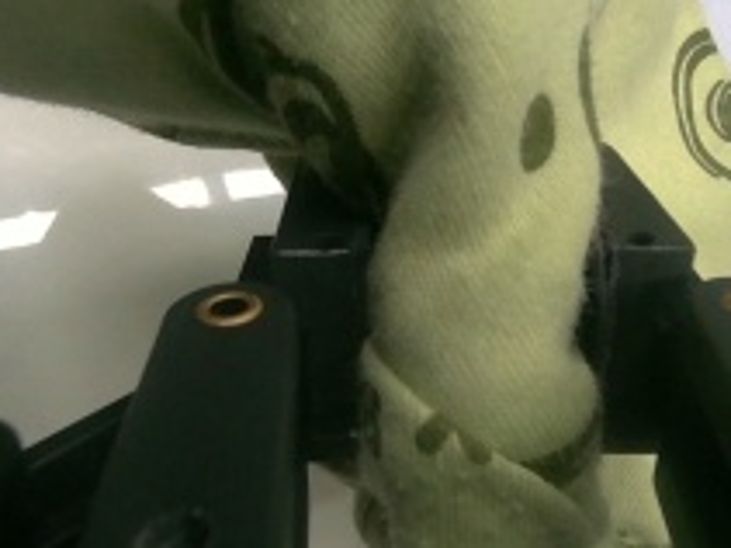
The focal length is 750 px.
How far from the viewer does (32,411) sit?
0.677 ft

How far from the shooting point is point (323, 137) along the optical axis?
82 mm

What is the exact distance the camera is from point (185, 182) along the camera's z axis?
235 millimetres

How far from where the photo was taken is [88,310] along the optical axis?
0.22 metres

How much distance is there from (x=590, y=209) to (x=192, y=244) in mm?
170

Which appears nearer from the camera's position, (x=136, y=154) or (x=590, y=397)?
(x=590, y=397)

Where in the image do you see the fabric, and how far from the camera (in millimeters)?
(476, 227), 74 millimeters

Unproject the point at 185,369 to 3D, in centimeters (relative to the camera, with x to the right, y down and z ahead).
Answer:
(-1.7, 0.9, 7.2)

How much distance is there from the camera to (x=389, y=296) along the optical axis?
0.257 feet

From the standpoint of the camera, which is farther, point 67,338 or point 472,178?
point 67,338

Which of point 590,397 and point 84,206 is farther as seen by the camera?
point 84,206

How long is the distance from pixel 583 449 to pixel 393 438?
2.1cm

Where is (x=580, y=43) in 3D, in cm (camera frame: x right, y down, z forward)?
(2.3, -2.4, 7.7)

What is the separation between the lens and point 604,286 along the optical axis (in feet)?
0.27

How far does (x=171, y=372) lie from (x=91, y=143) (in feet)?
0.58

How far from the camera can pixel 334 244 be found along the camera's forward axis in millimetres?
87

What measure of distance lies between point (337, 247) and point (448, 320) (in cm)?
1.7

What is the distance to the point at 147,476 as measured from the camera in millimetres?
60
